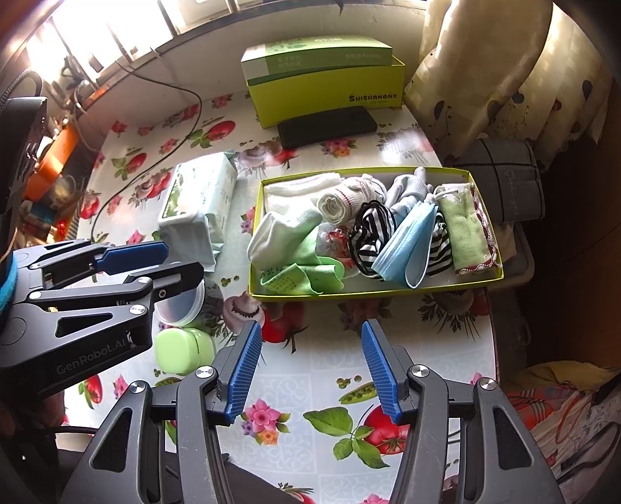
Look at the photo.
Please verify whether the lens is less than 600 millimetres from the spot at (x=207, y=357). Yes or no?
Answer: Yes
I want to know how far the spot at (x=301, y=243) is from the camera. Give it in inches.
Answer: About 9.5 inches
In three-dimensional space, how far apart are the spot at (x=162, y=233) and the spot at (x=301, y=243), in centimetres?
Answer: About 18.2 centimetres
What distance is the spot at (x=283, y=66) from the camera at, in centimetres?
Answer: About 27.6 centimetres
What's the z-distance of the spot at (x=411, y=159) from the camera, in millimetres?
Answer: About 317 millimetres
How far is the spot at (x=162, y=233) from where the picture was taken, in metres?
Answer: About 0.262 metres
